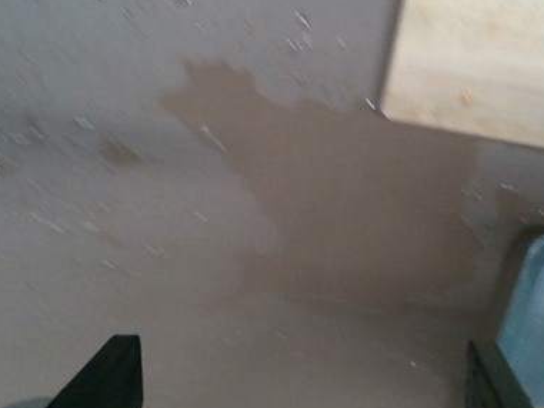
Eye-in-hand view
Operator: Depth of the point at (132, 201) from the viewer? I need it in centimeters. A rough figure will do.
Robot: 41 centimeters
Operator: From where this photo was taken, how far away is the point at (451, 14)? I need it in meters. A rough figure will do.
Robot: 0.33 meters
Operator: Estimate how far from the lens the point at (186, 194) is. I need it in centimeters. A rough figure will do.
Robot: 40 centimeters
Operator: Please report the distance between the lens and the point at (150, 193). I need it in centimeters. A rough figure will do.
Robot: 40 centimeters
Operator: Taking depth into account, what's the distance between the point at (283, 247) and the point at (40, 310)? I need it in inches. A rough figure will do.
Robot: 7 inches
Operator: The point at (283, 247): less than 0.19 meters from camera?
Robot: no
